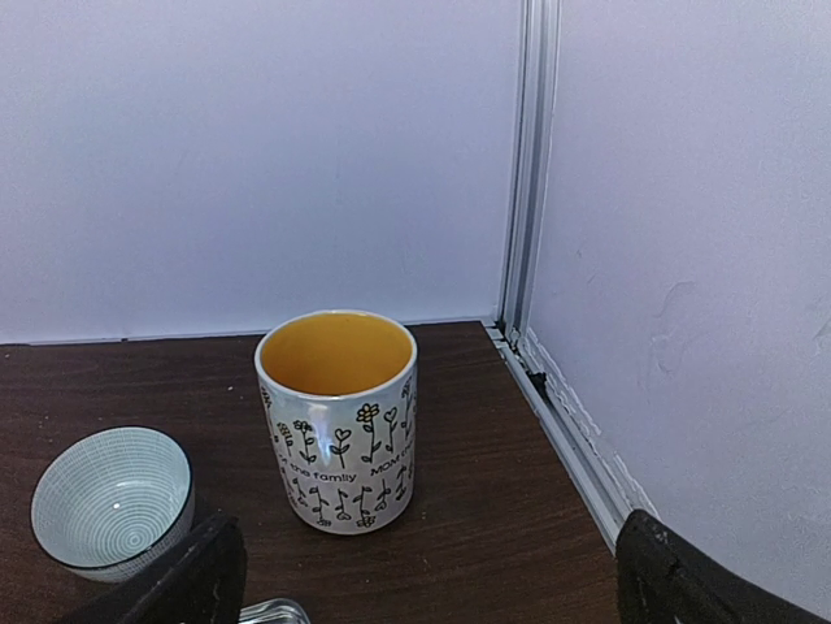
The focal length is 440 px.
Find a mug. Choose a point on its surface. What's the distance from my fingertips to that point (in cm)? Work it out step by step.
Where the fingertips would meet: pixel (429, 545), depth ≈ 9.2 cm
Mug: pixel (335, 371), depth ≈ 27.4 cm
Forward = object depth - fingertip depth = 27.4 - 9.2 = 18.2 cm
Right of the fingertips ≈ -5.6 cm
Down from the fingertips ≈ -1.5 cm
Straight-line distance = √(forward² + right² + down²) = √(18.2² + (-5.6)² + (-1.5)²) = 19.1 cm
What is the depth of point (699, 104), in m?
0.226
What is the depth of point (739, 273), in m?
0.216
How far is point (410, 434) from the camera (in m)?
0.242
